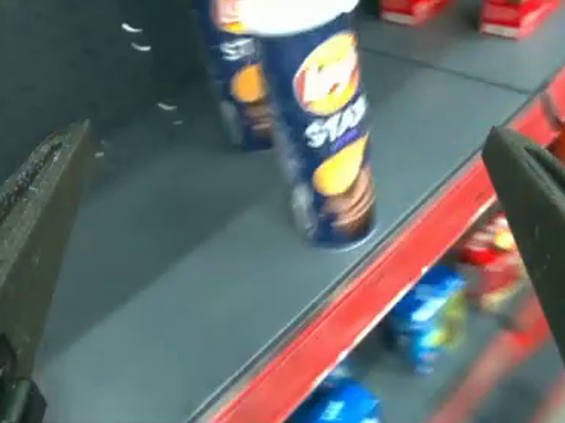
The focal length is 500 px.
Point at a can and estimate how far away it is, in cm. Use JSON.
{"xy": [297, 11], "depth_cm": 30.7}
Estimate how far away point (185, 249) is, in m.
0.440
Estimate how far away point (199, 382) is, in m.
0.341
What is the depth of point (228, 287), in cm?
39.6
